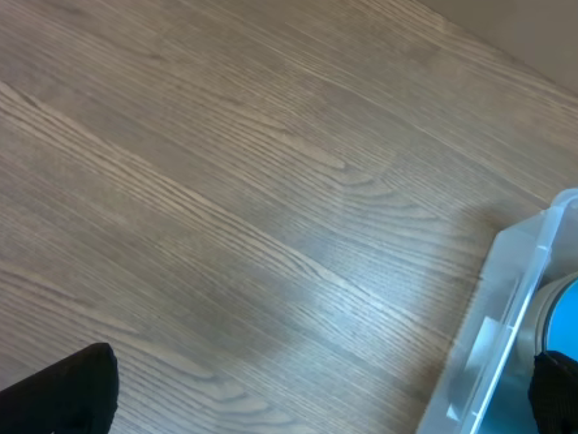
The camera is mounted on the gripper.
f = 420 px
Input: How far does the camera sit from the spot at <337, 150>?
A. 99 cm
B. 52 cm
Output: B
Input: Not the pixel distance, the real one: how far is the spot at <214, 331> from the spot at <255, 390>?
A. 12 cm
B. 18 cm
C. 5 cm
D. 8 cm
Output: D
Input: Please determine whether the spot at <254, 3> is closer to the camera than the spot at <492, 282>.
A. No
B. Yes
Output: A
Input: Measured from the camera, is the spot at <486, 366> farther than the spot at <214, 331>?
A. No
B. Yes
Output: A
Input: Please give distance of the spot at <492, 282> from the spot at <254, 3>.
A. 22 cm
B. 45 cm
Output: B
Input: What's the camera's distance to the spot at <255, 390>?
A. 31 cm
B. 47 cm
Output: B
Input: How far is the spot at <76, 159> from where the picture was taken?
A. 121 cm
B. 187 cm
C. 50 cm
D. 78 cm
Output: C
